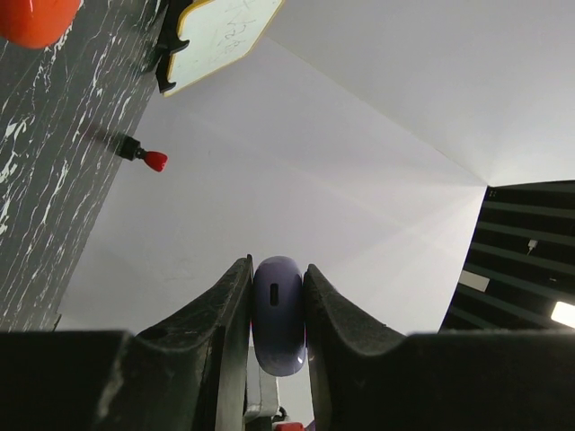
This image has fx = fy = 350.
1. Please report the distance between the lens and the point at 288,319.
Measured from the camera, the point at 288,319 is 0.126 m away.
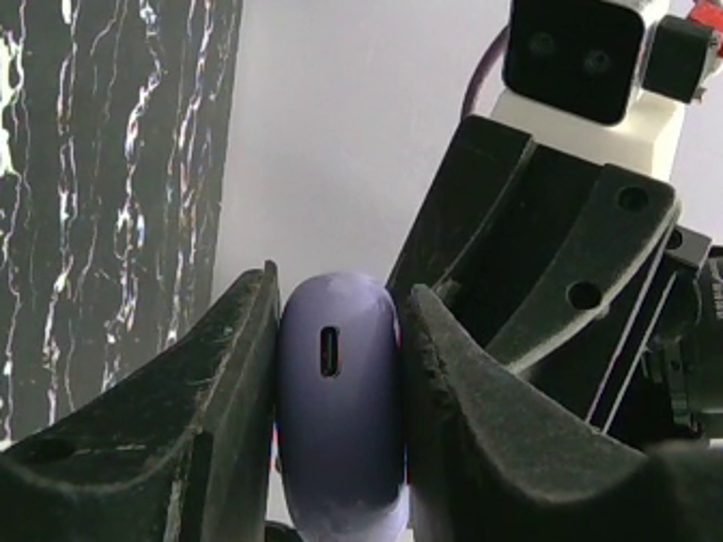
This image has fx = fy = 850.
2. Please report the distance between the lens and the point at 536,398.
Measured from the camera, the point at 536,398 is 0.093 m away.
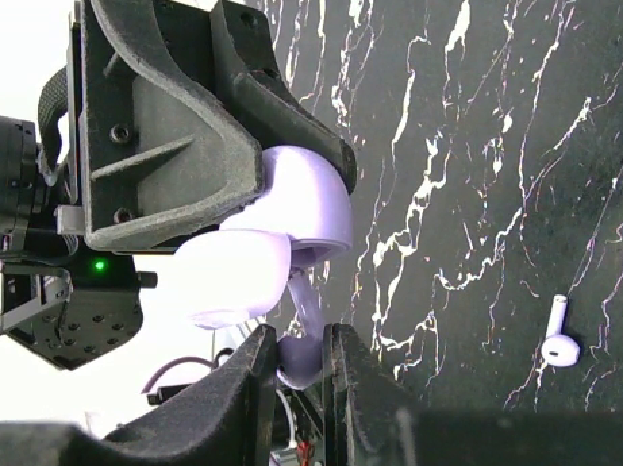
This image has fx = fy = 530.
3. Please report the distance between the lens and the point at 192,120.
Measured from the camera, the point at 192,120 is 0.158 m away.
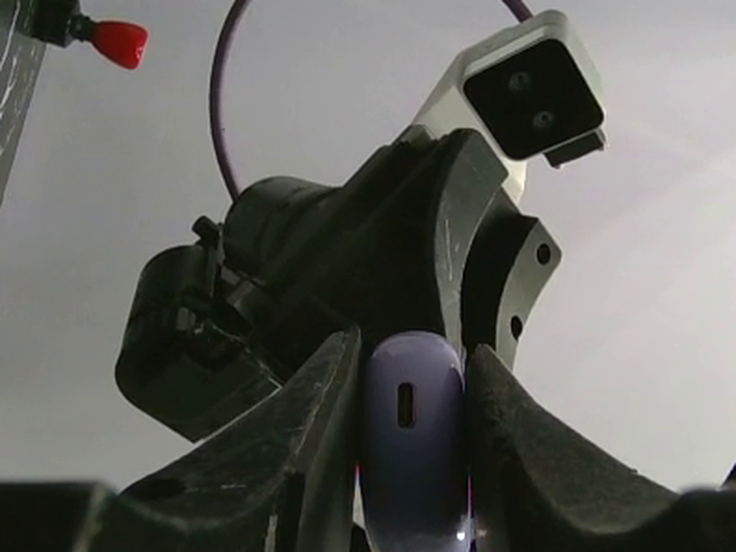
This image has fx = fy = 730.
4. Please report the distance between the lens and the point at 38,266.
Measured from the camera, the point at 38,266 is 0.719 m away.
